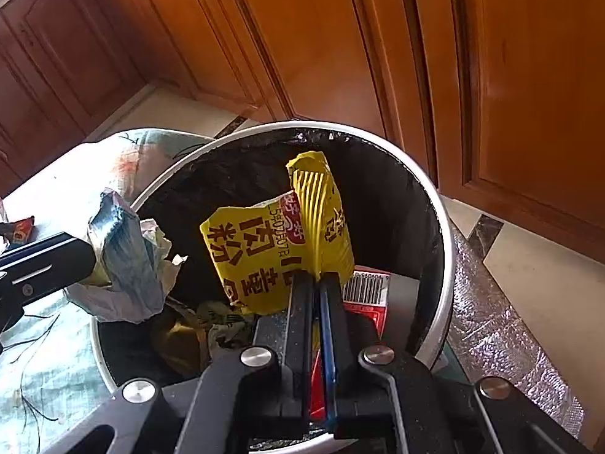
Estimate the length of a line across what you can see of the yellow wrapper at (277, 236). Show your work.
Real size ≈ 4.7 cm
Edge pixels: (214, 264), (341, 210)
Apparent size = √((341 - 214)² + (264 - 210)²) = 138 px
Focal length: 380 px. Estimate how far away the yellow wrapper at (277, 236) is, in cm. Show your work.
Distance = focal length · real size / apparent size = 380 · 4.7 / 138 = 12.9 cm
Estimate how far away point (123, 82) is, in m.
1.428
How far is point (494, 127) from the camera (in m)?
0.509
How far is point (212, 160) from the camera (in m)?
0.252
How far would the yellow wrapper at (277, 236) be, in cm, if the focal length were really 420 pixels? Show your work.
Distance = focal length · real size / apparent size = 420 · 4.7 / 138 = 14.3 cm
